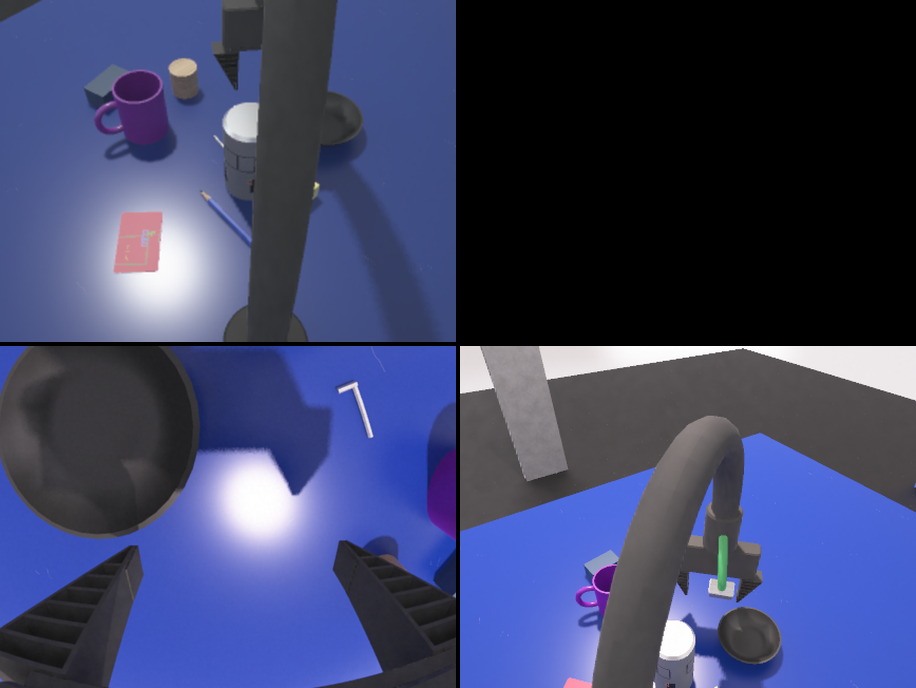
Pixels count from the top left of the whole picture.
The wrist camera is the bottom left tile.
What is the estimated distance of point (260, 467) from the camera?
15.2cm

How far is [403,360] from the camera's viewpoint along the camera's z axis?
12.6 centimetres

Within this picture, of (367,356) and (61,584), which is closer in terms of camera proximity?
(367,356)

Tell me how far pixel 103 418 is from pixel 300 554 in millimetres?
152

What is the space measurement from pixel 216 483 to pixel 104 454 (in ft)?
0.219

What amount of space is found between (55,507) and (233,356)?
0.423 feet

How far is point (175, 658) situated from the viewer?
0.731ft

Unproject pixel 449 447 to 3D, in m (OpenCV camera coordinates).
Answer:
(0.172, -0.052, 0.153)

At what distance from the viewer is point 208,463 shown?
149mm

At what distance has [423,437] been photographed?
0.490 feet

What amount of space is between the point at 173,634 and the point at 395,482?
0.686ft

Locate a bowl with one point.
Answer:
(98, 427)

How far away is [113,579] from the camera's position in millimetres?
89

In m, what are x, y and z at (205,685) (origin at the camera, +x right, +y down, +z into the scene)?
(-0.022, 0.180, 0.248)

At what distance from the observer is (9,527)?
156mm

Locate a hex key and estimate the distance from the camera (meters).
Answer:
[359,401], 0.135 meters

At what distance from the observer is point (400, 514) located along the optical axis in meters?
0.174
